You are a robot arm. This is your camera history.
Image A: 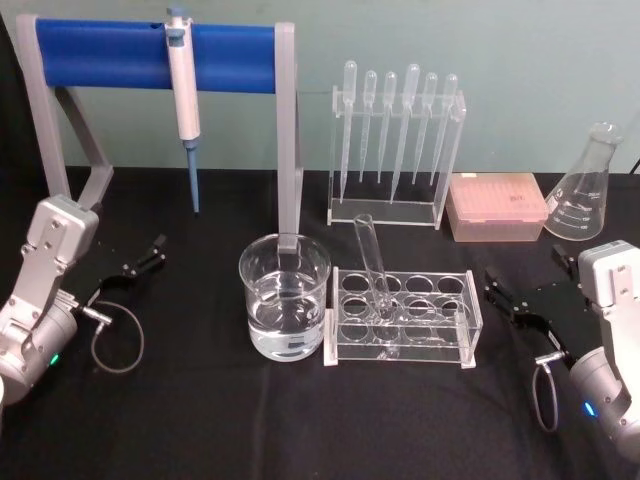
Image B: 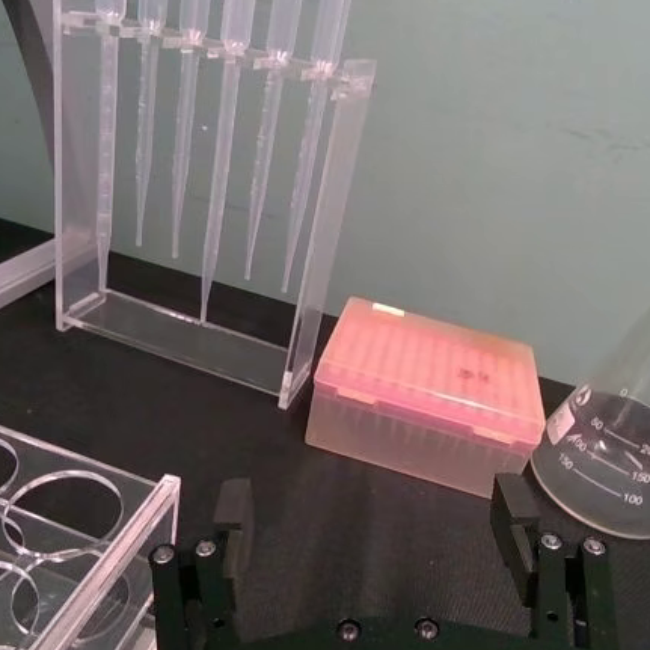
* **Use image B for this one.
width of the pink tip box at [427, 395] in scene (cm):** 11.2
